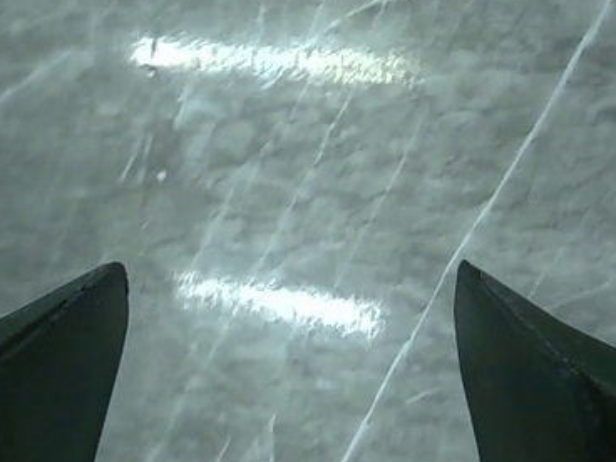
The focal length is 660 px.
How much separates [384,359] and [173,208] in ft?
0.399

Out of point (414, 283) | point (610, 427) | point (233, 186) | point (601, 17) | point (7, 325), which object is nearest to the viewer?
point (610, 427)

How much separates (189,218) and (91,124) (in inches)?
2.77

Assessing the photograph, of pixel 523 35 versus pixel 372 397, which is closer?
pixel 523 35

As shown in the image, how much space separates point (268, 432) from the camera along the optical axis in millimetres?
316

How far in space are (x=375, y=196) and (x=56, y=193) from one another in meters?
0.167

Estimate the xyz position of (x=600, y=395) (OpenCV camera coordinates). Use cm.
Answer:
(3.4, 1.9, 7.8)

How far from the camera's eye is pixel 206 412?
32.6 cm

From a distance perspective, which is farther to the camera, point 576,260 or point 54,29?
point 54,29

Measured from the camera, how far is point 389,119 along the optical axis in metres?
0.280

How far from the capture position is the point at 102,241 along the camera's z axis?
33.2 cm

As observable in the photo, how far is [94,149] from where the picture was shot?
12.85 inches

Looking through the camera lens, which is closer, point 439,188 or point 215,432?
point 439,188

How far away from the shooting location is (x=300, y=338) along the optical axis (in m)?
0.305

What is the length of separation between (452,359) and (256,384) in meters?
0.093

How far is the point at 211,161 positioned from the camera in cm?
30.8

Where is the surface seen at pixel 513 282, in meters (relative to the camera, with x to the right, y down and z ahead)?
(0.085, 0.021, 0.273)

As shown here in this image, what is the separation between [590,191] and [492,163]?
0.039 metres

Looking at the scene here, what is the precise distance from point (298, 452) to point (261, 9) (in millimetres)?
205

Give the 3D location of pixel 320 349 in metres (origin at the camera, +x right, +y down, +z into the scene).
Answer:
(0.006, 0.054, 0.303)

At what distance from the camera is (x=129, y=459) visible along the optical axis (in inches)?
13.52

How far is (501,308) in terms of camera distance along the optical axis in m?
0.114

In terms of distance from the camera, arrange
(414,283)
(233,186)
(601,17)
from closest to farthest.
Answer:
(601,17), (414,283), (233,186)
